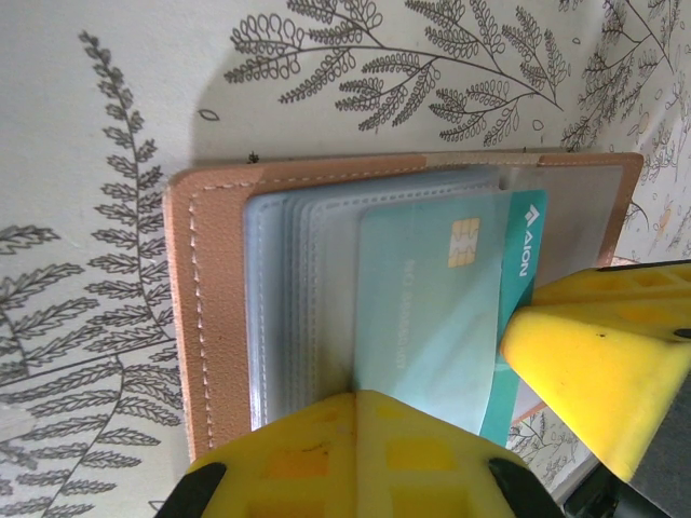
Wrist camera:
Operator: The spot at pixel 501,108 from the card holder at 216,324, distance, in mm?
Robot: approx. 93 mm
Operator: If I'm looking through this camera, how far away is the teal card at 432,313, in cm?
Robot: approx. 9.7 cm
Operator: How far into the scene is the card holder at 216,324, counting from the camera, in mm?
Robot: approx. 73 mm
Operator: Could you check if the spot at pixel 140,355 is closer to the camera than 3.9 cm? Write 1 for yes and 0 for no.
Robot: 0
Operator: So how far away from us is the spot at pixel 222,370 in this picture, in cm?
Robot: approx. 7.7 cm
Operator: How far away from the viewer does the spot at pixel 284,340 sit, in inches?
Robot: approx. 3.1 in
